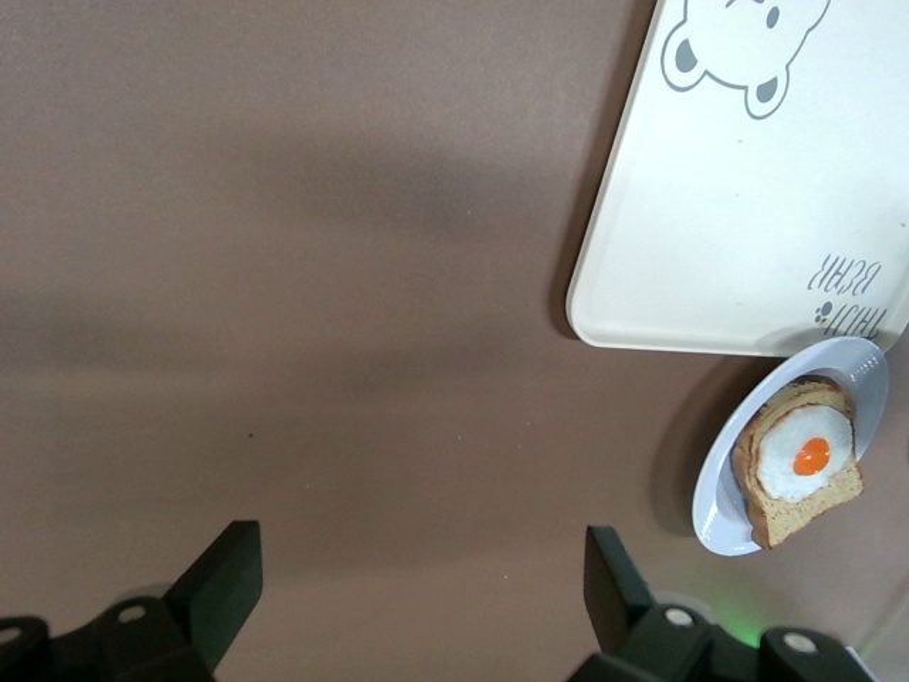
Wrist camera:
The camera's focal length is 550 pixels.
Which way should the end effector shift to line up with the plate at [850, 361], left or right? Right.
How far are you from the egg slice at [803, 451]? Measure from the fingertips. Approximately 41.4 cm.
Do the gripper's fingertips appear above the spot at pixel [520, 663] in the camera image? Yes.
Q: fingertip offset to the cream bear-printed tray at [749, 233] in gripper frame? 21.0 cm to the right, then 12.1 cm up, then 22.5 cm forward.
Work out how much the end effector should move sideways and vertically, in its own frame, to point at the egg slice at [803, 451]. 29.5 cm to the right, then 4.9 cm down.
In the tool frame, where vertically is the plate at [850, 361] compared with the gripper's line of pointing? 2.6 cm up.
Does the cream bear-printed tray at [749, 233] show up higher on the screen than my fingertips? Yes.
